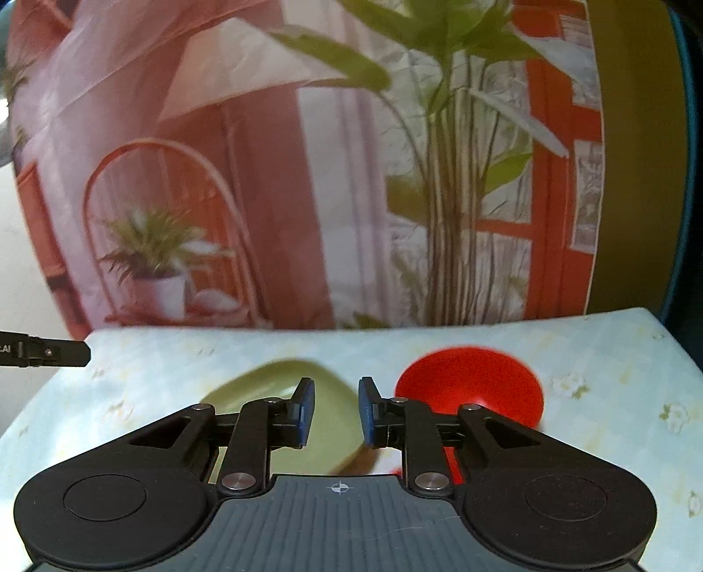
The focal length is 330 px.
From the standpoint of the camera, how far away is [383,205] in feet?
1.329

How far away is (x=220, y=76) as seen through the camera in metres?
0.339

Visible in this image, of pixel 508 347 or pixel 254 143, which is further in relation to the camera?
pixel 254 143

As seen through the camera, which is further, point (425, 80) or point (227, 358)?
point (227, 358)

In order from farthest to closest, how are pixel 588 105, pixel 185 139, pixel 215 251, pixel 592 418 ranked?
pixel 215 251, pixel 185 139, pixel 588 105, pixel 592 418

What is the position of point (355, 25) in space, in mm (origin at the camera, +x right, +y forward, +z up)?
(18, 282, 335)

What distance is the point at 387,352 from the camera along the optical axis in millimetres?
381

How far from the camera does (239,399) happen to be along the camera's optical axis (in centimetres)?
31.4

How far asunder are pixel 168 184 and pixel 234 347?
279 mm

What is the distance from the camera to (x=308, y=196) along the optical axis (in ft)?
1.372

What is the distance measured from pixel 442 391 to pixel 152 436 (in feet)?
0.850

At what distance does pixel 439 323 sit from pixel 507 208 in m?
0.196

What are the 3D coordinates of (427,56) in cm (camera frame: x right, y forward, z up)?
(10.1, 28.9, 29.2)

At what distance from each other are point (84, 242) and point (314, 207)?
1.775ft

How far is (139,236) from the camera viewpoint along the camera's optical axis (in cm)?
50.7

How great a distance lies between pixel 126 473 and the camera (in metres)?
0.050

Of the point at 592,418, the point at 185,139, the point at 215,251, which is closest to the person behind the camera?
the point at 592,418

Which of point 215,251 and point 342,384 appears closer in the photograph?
point 342,384

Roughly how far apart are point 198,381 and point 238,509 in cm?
36.4

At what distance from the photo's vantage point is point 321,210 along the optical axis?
16.76 inches

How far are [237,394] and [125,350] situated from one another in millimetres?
296

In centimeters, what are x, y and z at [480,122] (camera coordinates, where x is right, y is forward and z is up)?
(16.5, 31.6, 21.9)

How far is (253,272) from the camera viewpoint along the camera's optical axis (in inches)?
19.77
